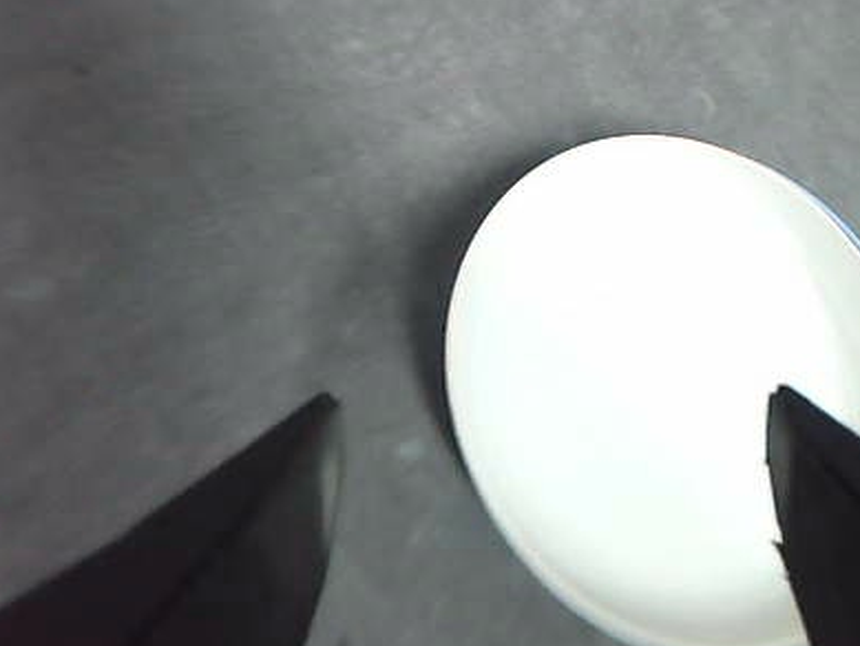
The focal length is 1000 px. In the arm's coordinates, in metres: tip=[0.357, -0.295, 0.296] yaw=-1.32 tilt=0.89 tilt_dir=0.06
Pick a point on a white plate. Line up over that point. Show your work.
White plate: pixel (686, 388)
Spot straight below the gripper: (384, 633)
Gap right in the image ≈ 0.115 m
Gap up in the image ≈ 0.092 m
Image right, in the arm's axes = (cos(yaw), sin(yaw)) = (cos(-1.32), sin(-1.32)) = (0.248, -0.969)
Image up, in the arm's axes = (-sin(yaw), cos(yaw)) = (0.969, 0.248)
Move = gap right × image right + gap up × image up = 0.115 × (0.248, -0.969) + 0.092 × (0.969, 0.248) = (0.118, -0.089) m
New position = tip + move = (0.357, -0.295) + (0.118, -0.089) = (0.475, -0.384) m
Length of the move = √(0.118² + (-0.089)²) = 0.148 m
Lined up already (within 0.02 m)? 0.148 ≥ 0.02, so no
